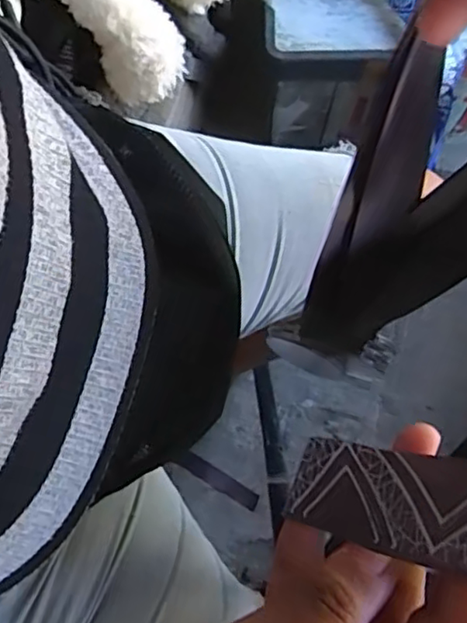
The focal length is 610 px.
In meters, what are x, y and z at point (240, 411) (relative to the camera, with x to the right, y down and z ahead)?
(0.010, 0.153, 0.927)

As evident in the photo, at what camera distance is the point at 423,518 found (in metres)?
0.14

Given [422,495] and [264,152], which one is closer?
[422,495]

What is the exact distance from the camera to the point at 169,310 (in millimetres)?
373

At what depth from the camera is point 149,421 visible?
392mm

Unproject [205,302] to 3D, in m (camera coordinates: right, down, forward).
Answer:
(-0.017, -0.005, 0.374)

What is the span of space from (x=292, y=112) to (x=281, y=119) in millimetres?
16

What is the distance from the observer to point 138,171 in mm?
381

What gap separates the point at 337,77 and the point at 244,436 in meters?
0.51

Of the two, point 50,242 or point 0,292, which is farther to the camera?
point 50,242

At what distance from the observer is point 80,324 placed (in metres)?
0.28

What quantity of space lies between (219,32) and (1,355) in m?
0.55

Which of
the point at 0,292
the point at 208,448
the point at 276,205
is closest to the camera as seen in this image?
the point at 0,292

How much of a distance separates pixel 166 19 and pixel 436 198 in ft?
1.37

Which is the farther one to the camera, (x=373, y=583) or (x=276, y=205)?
(x=276, y=205)

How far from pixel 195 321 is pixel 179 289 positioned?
0.02 m

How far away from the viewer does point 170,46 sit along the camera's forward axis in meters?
0.58

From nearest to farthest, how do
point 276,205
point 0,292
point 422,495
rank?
1. point 422,495
2. point 0,292
3. point 276,205

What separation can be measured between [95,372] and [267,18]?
0.51 m

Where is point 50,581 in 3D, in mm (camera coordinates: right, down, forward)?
(-122, 179, 392)

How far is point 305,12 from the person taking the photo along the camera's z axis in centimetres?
66.6

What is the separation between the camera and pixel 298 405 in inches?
36.98

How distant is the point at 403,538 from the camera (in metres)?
0.14
